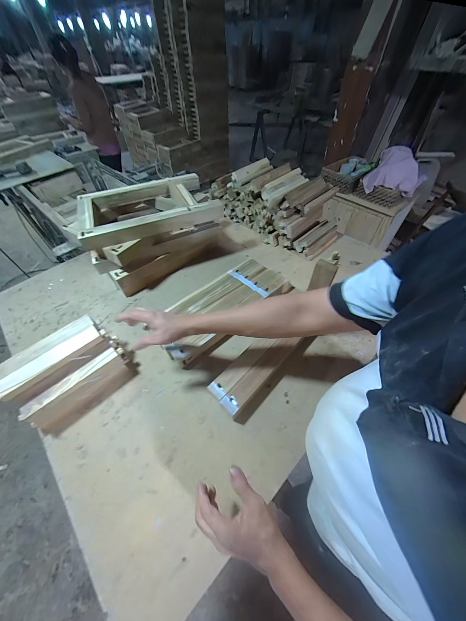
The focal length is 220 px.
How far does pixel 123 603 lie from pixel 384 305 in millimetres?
637

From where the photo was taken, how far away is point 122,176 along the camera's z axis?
1522 mm

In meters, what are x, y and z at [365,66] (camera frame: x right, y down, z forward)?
(0.674, -1.243, 1.135)

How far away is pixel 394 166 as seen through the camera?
1.286 metres

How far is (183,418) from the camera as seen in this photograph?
21.58 inches

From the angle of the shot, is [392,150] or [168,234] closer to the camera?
[168,234]

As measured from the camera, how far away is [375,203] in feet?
4.717

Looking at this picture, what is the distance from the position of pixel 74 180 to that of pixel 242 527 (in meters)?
2.074

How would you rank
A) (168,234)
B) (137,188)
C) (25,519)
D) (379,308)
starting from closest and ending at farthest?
(379,308) < (168,234) < (137,188) < (25,519)

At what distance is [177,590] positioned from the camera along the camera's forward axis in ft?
1.238

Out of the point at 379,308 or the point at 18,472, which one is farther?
the point at 18,472

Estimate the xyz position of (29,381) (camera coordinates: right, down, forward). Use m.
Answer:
(-0.444, 0.155, 0.486)

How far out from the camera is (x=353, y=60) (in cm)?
110.9

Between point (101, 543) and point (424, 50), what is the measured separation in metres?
2.224

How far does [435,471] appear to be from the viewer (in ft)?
0.620

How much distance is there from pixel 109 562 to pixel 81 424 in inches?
10.67

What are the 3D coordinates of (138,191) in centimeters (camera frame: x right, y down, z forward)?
(-36.8, -46.5, 86.9)

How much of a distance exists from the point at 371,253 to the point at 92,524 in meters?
1.133

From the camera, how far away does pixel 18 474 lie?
3.770ft

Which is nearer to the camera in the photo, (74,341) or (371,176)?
(74,341)

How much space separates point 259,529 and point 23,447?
1.554 m

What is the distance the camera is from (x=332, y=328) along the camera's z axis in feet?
1.309

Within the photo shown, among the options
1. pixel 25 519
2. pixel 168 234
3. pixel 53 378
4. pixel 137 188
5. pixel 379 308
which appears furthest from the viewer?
pixel 25 519
